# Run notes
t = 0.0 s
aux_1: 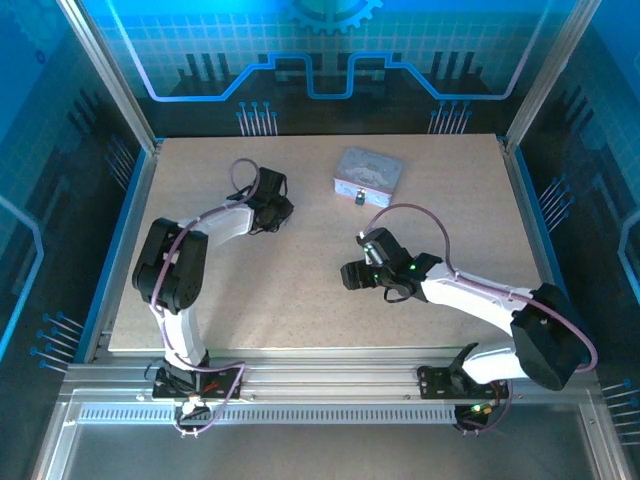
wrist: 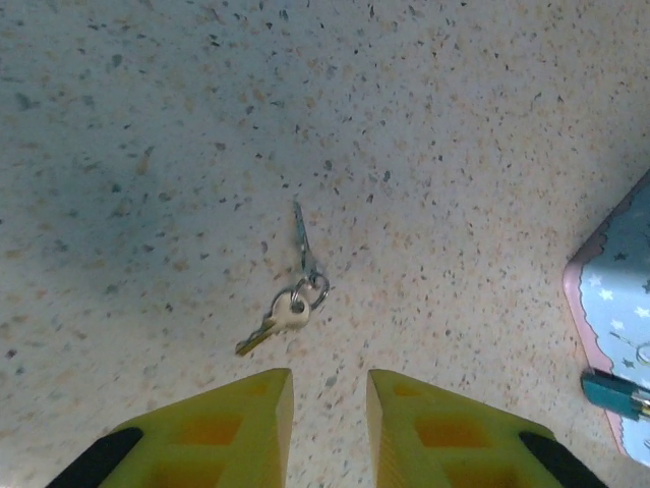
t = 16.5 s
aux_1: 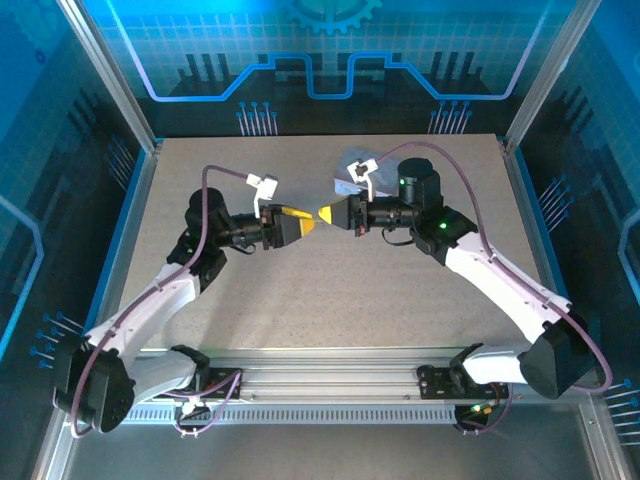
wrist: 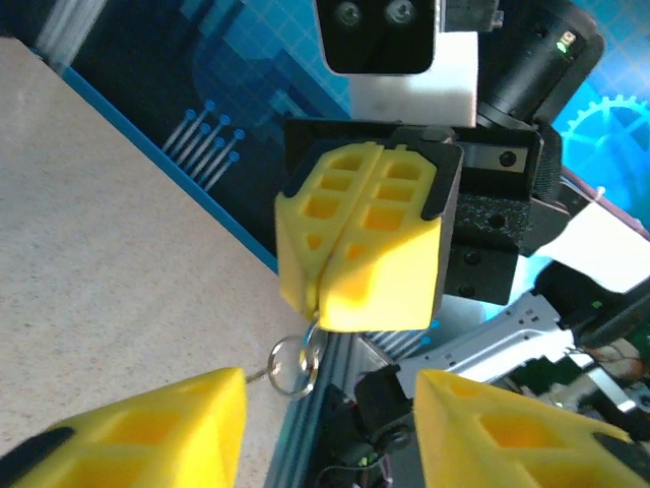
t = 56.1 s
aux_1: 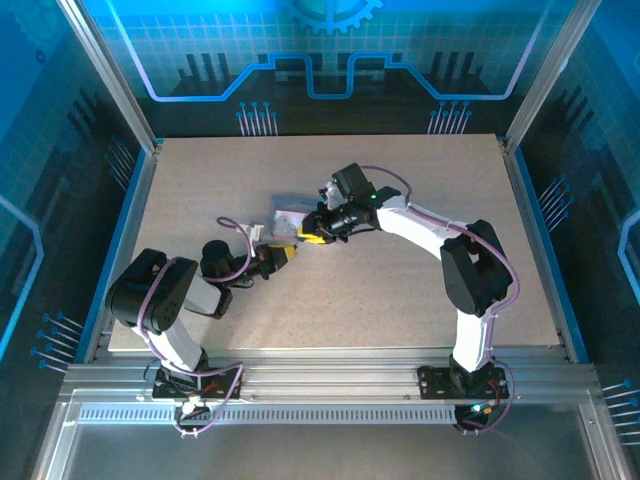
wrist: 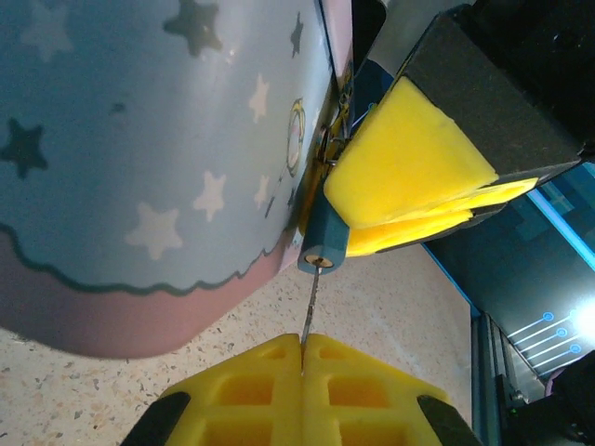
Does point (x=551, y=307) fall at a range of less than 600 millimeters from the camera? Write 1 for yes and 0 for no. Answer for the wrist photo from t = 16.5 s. 1
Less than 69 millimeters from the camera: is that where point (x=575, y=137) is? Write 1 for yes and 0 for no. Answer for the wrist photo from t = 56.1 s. 0
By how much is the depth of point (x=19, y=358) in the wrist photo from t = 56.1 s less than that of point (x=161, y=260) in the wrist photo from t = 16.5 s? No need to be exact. 409 millimeters
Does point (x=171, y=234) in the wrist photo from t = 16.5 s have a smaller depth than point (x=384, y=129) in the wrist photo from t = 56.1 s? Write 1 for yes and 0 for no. 0
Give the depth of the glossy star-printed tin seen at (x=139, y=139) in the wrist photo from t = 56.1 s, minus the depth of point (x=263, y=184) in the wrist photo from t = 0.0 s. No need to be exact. -97 millimeters
